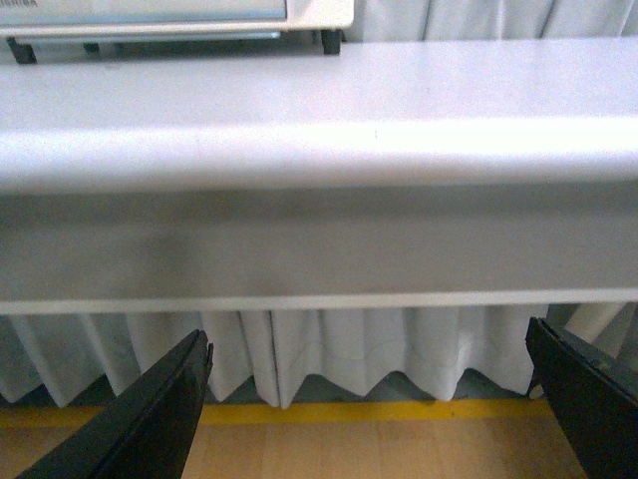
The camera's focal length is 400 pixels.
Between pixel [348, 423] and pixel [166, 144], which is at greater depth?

pixel [348, 423]

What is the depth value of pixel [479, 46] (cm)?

46.5

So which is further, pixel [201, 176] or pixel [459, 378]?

pixel [459, 378]

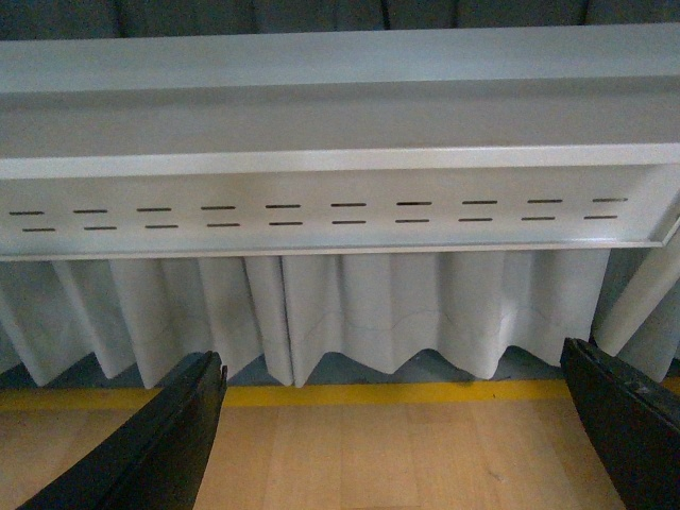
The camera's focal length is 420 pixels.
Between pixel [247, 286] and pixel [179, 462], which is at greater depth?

pixel [247, 286]

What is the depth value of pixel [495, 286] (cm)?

71.4

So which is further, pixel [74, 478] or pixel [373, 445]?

pixel [373, 445]

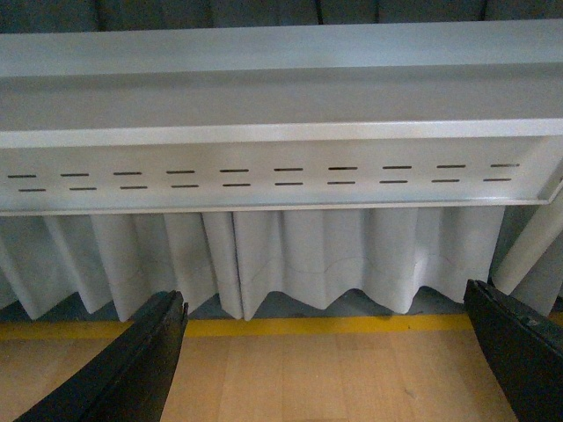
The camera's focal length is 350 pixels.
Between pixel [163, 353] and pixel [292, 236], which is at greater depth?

pixel [292, 236]

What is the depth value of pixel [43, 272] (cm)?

73.9

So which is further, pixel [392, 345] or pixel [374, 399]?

pixel [392, 345]

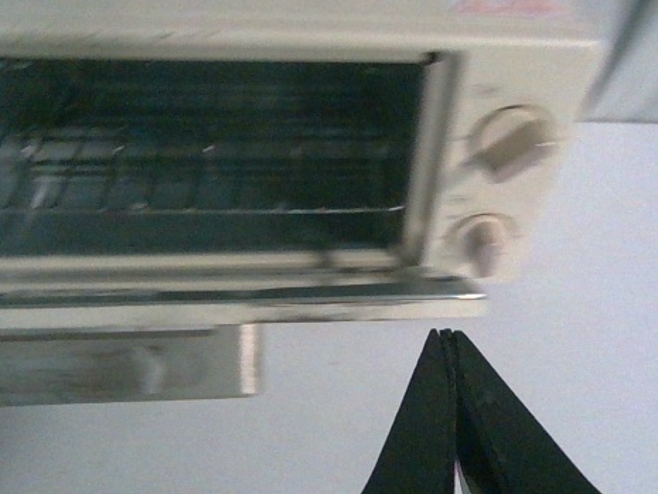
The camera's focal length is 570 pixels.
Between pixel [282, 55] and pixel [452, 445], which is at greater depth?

pixel [282, 55]

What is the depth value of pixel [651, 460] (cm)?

31.9

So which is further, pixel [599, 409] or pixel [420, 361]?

pixel [599, 409]

